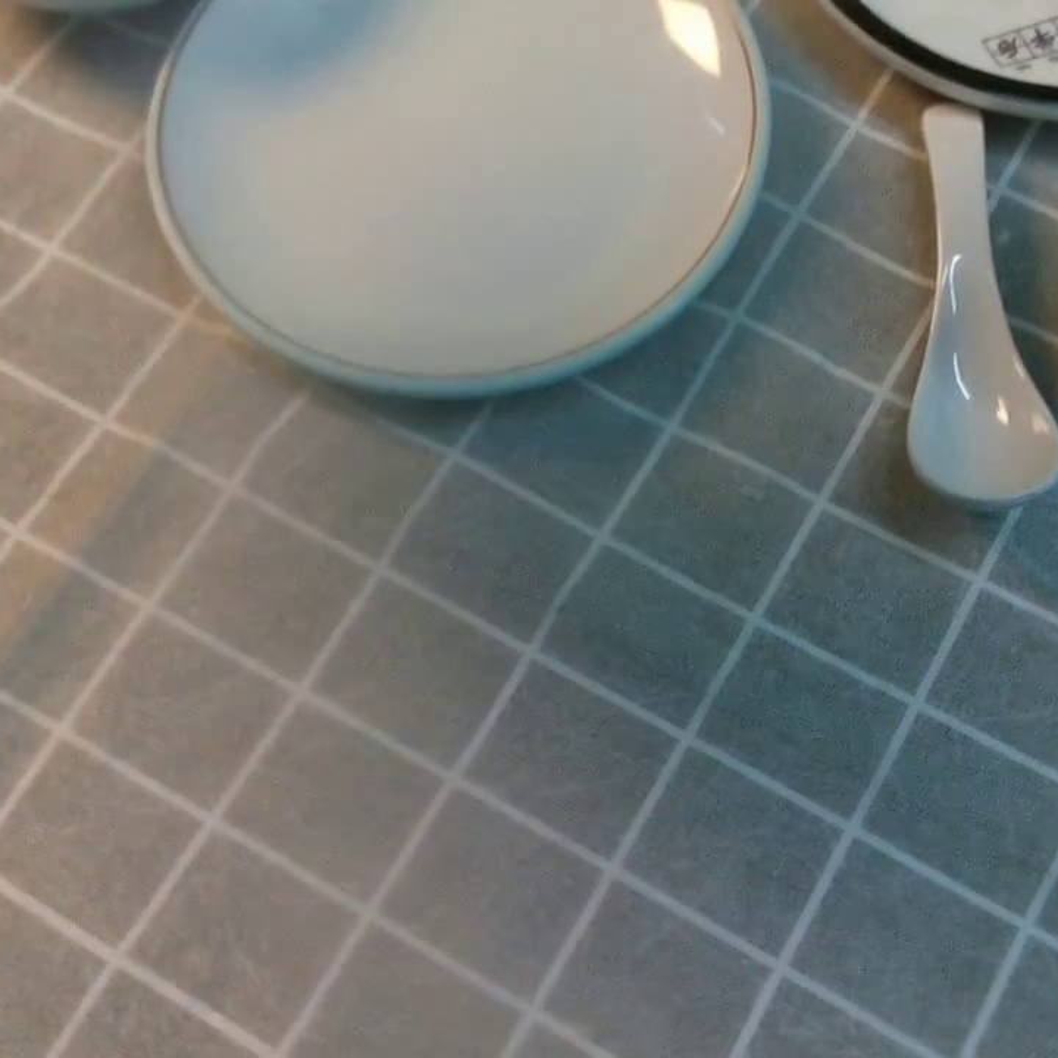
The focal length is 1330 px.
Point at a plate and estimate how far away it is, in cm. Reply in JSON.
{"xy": [457, 171], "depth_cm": 39.9}
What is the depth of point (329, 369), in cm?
36.6
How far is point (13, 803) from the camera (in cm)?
34.6
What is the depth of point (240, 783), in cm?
34.8
